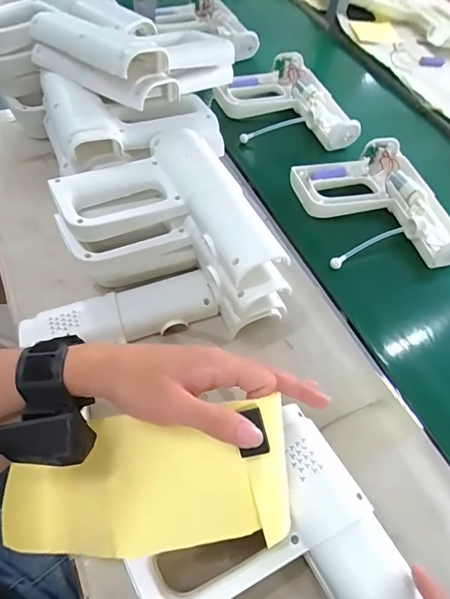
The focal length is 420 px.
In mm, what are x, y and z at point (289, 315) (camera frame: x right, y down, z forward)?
(74, 18, 479)

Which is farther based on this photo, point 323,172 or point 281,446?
point 323,172

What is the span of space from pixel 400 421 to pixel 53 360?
0.333 meters

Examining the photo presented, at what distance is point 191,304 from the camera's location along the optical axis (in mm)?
464

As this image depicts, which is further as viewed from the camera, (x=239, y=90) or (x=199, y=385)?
(x=239, y=90)

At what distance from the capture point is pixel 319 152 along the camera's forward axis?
0.694 metres

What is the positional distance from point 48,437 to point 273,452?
15.9 cm

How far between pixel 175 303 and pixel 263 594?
0.923 ft

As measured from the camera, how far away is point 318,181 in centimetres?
60.0

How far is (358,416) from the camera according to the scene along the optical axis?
421 mm

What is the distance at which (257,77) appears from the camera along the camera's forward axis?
0.730m

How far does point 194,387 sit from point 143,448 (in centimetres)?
7.0

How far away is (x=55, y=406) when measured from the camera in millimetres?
299

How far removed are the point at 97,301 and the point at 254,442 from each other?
0.819 ft

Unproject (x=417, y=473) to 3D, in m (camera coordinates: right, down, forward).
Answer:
(0.184, 0.166, 0.396)

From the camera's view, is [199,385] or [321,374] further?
[321,374]

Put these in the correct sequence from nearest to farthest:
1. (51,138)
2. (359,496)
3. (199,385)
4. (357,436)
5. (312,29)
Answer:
(199,385) < (359,496) < (357,436) < (51,138) < (312,29)

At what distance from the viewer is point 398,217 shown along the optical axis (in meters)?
0.592

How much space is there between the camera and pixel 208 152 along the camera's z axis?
454mm

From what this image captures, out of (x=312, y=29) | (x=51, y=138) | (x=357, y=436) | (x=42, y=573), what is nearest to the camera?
(x=357, y=436)

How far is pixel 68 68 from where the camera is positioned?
20.34 inches

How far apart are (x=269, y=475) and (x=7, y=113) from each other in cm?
65.6

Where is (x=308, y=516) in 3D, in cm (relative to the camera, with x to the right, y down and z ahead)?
(6.3, 16.3, 31.2)
